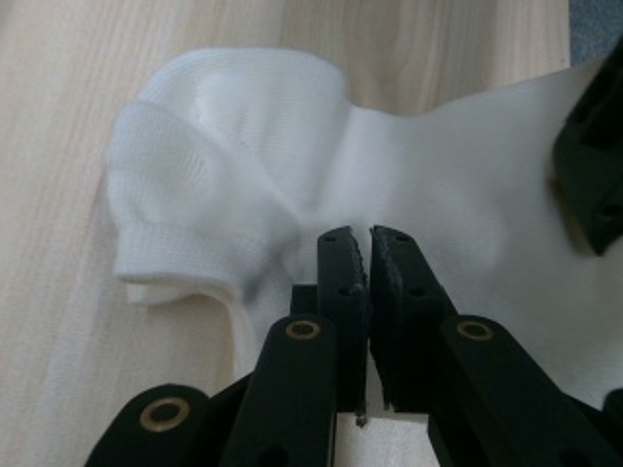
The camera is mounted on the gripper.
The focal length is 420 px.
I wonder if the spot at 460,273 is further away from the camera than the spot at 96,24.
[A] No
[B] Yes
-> [A] No
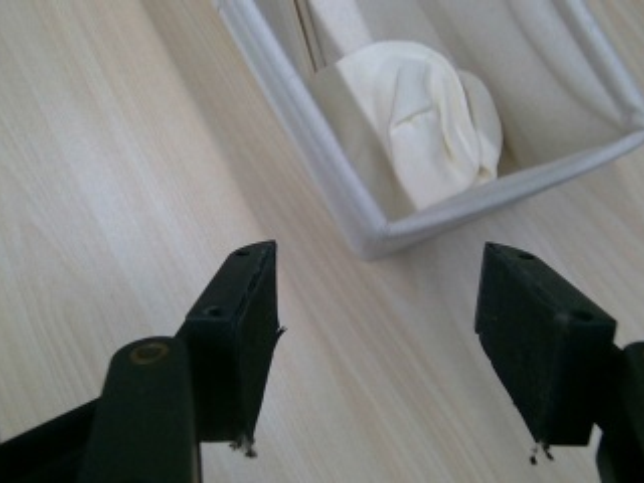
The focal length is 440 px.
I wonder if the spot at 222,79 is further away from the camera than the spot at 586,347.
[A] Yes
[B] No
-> [A] Yes
